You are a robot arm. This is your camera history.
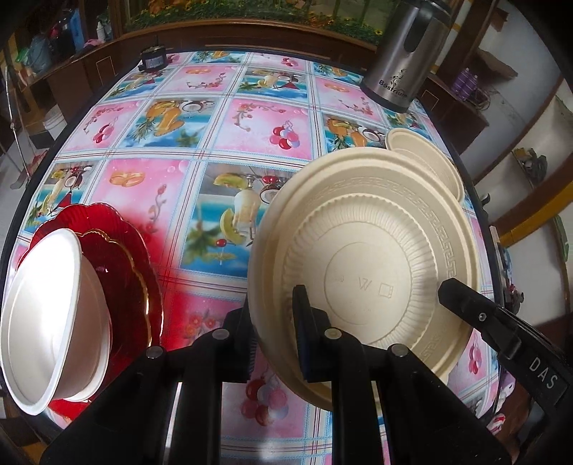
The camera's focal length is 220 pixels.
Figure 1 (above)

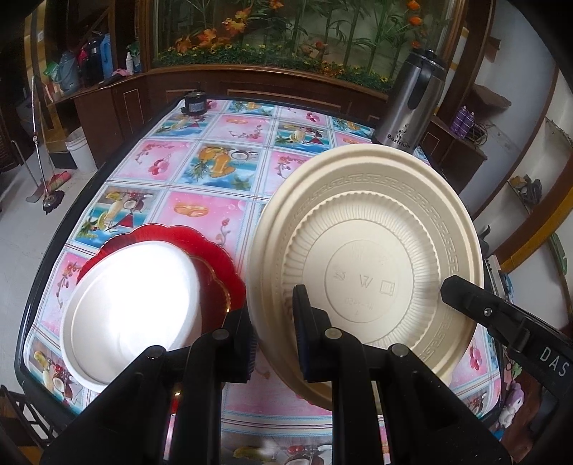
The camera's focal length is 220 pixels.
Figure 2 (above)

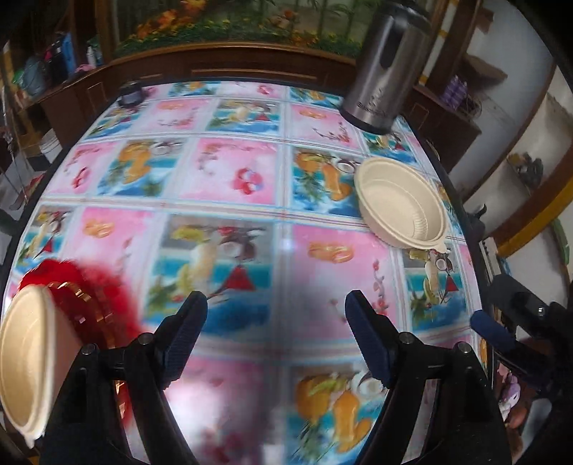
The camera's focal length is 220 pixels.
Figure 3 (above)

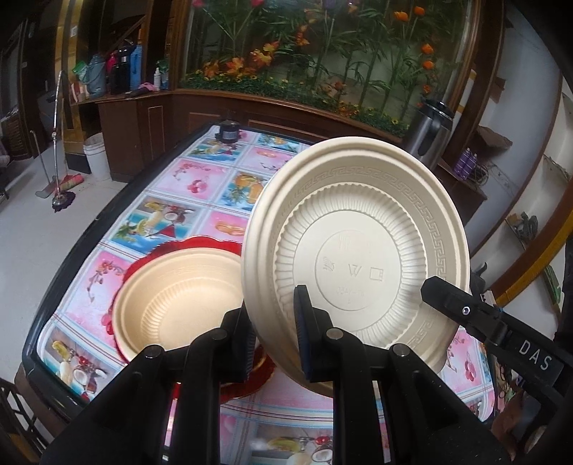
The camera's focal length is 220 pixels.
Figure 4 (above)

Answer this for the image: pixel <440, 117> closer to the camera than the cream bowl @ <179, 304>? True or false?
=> false
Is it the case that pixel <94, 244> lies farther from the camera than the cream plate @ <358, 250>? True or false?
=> true
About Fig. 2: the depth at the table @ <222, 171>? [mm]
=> 364
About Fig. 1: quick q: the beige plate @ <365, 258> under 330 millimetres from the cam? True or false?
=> true
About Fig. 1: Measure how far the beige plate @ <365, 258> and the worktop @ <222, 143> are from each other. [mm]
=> 217
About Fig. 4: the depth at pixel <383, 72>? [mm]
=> 969
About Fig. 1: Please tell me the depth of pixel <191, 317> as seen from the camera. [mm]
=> 170
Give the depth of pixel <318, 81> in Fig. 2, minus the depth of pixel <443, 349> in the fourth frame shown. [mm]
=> 912
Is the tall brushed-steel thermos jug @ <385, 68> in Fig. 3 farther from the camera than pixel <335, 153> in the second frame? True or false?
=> true
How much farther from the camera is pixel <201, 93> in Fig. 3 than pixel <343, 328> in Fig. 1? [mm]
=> 274
